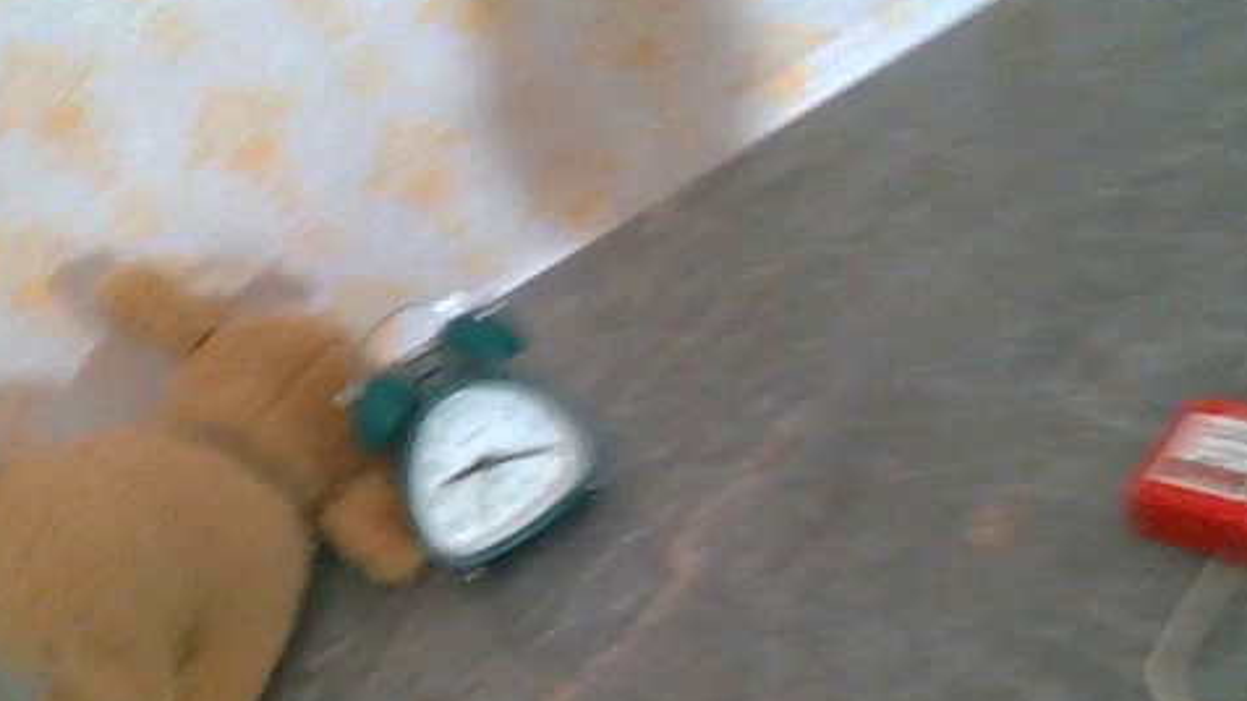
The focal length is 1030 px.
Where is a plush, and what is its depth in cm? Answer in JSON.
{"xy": [126, 568], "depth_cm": 39.5}
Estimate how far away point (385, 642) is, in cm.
45.5
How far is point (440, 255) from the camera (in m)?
0.608
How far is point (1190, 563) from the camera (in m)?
0.310
